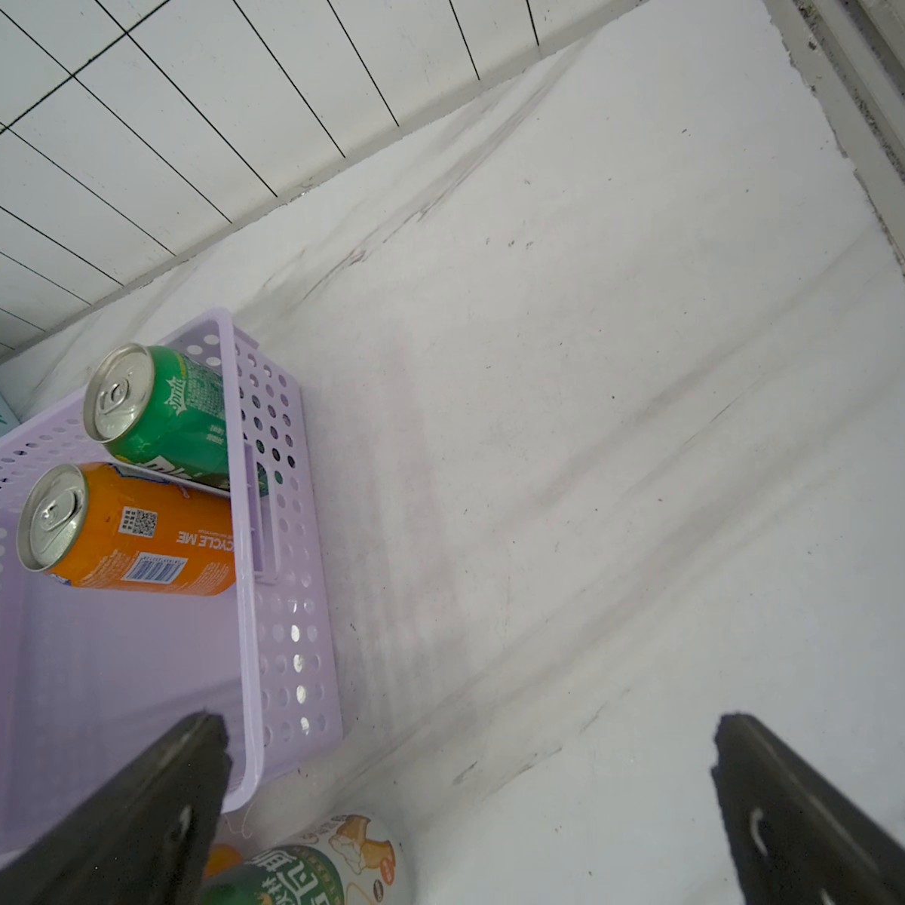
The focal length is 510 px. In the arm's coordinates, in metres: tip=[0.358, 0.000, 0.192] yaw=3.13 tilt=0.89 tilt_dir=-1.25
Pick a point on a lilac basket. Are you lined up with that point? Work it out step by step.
Lilac basket: pixel (75, 670)
Going straight down, the gripper lands at: (606, 692)
Error right in the image ≈ -0.403 m
Error up in the image ≈ 0.002 m
Image right, in the arm's axes = (cos(yaw), sin(yaw)) = (cos(3.13), sin(3.13)) = (-1.000, 0.012)
Image up, in the arm's axes = (-sin(yaw), cos(yaw)) = (-0.012, -1.000)
Move = error right × image right + error up × image up = -0.403 × (-1.000, 0.012) + 0.002 × (-0.012, -1.000) = (0.403, -0.007) m
Goal = tip + move = (0.358, 0.000) + (0.403, -0.007) = (0.761, -0.007) m
Length of the move = √(0.403² + (-0.007)²) = 0.403 m
Lined up (within 0.02 m)? 0.403 ≥ 0.02, so no
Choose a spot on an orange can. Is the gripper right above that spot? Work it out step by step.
Orange can: pixel (120, 529)
Going straight down, the gripper lands at: (606, 692)
Error right in the image ≈ -0.239 m
Error up in the image ≈ 0.072 m
Image right, in the arm's axes = (cos(yaw), sin(yaw)) = (cos(3.13), sin(3.13)) = (-1.000, 0.012)
Image up, in the arm's axes = (-sin(yaw), cos(yaw)) = (-0.012, -1.000)
Move = error right × image right + error up × image up = -0.239 × (-1.000, 0.012) + 0.072 × (-0.012, -1.000) = (0.238, -0.075) m
Goal = tip + move = (0.358, 0.000) + (0.238, -0.075) = (0.596, -0.075) m
Length of the move = √(0.238² + (-0.075)²) = 0.250 m
Lined up (within 0.02 m)? 0.250 ≥ 0.02, so no
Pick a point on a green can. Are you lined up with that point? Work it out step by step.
Green can: pixel (154, 397)
Going straight down, the gripper lands at: (606, 692)
Error right in the image ≈ -0.209 m
Error up in the image ≈ 0.133 m
Image right, in the arm's axes = (cos(yaw), sin(yaw)) = (cos(3.13), sin(3.13)) = (-1.000, 0.012)
Image up, in the arm's axes = (-sin(yaw), cos(yaw)) = (-0.012, -1.000)
Move = error right × image right + error up × image up = -0.209 × (-1.000, 0.012) + 0.133 × (-0.012, -1.000) = (0.207, -0.136) m
Goal = tip + move = (0.358, 0.000) + (0.207, -0.136) = (0.565, -0.136) m
Length of the move = √(0.207² + (-0.136)²) = 0.248 m
Lined up (within 0.02 m)? 0.248 ≥ 0.02, so no
